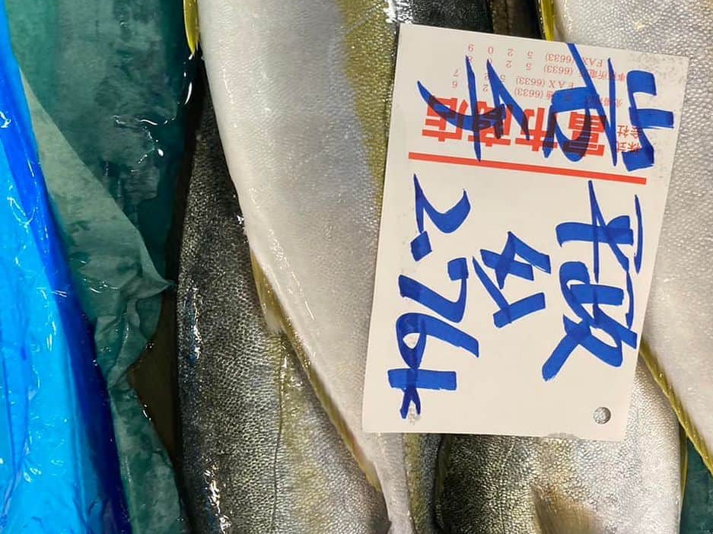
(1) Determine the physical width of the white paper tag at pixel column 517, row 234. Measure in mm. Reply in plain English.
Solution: From the image, the width of the white paper tag at pixel column 517, row 234 is estimated at 96 mm.
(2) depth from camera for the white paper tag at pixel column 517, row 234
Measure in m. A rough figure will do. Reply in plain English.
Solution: Seen from the camera, the white paper tag at pixel column 517, row 234 lies at a depth of 0.47 m.
